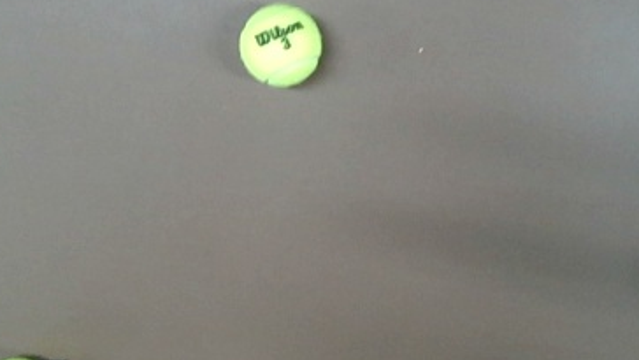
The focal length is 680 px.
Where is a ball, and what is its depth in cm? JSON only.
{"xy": [281, 39], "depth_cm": 55.8}
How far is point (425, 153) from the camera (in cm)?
63.0
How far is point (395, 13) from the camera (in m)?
0.608
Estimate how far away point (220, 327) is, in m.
0.669
